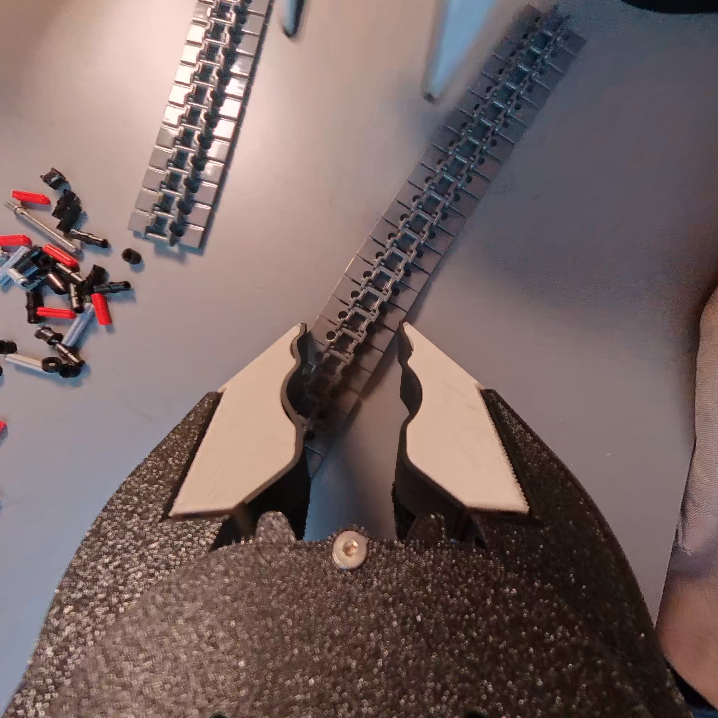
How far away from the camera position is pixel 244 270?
0.158 m

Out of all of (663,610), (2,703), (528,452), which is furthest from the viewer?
(663,610)

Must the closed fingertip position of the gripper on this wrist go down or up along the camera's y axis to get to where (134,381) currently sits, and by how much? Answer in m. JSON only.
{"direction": "down", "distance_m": 0.026}

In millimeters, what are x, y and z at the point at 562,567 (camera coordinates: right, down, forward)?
(36, 37, 54)

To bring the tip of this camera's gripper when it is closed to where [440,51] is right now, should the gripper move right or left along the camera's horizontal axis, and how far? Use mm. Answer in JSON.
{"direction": "right", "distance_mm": 28}

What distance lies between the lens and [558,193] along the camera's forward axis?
16.1 centimetres

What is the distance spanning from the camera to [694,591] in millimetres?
157

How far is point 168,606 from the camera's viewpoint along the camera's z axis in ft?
0.149

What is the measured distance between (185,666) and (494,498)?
2.31 inches

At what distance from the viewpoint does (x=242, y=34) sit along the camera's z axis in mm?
164

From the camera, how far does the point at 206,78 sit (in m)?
0.162

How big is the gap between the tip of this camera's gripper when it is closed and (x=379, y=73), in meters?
0.143

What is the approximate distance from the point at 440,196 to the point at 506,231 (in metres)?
0.040

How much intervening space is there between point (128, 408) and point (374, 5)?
0.833 feet

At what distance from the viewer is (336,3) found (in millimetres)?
167

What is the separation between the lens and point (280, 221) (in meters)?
0.160

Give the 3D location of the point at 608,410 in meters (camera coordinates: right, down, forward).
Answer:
(0.128, 0.027, 0.155)

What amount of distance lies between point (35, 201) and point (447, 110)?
0.727ft

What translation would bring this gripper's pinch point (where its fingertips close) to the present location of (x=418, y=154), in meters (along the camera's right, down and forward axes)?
(0.032, -0.096, 0.010)

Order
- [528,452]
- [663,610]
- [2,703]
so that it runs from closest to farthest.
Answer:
1. [528,452]
2. [2,703]
3. [663,610]

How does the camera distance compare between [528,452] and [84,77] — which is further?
[84,77]

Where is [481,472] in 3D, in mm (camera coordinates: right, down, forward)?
(28, 26, 70)

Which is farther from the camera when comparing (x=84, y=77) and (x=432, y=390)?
(x=84, y=77)

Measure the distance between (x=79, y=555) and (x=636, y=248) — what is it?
247 millimetres

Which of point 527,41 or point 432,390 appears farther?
point 527,41

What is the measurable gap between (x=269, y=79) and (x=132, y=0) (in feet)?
0.289

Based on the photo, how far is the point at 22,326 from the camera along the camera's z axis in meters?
0.155
